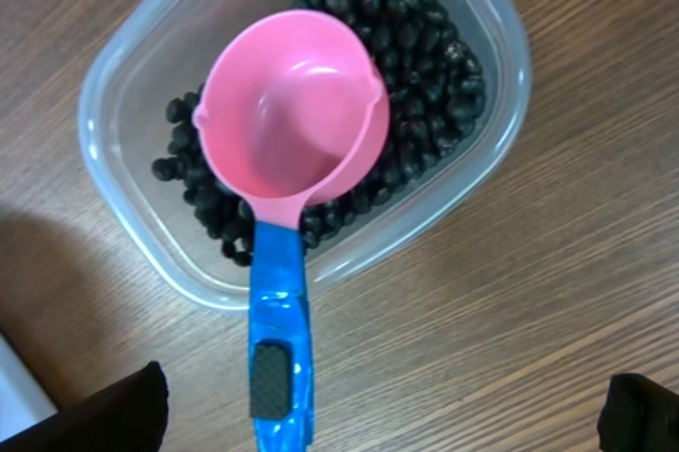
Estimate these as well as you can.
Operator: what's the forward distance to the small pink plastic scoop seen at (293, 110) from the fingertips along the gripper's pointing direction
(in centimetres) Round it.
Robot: Something like 13 centimetres.
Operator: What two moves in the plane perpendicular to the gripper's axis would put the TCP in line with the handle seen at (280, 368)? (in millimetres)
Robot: Go 39 millimetres left and 40 millimetres down.
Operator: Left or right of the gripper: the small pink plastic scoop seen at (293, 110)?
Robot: Left.
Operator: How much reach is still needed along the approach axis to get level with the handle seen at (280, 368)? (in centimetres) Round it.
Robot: Around 5 centimetres forward.
